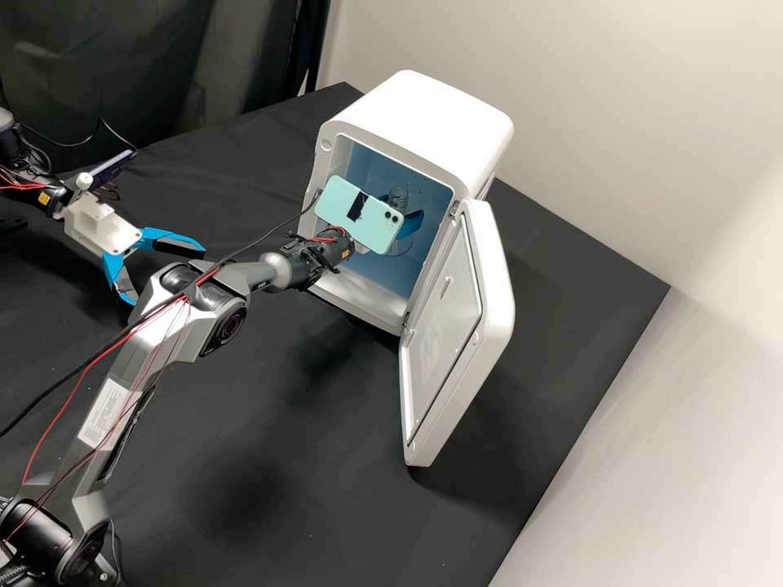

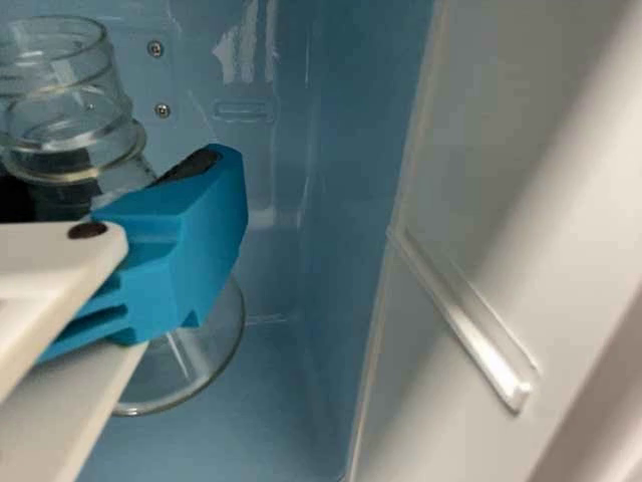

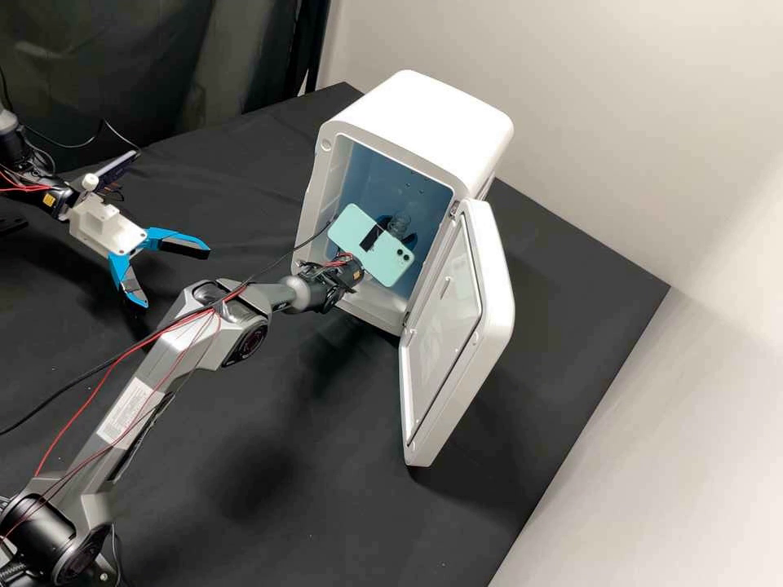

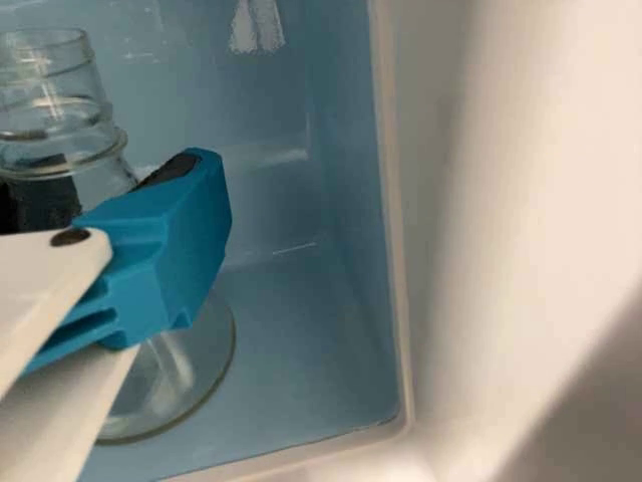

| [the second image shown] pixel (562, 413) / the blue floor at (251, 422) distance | 20 centimeters. |
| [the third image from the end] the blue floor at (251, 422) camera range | 25 centimeters. |
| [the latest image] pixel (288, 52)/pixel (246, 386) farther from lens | Pixel (288, 52). |
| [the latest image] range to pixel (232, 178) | 21 centimeters. |
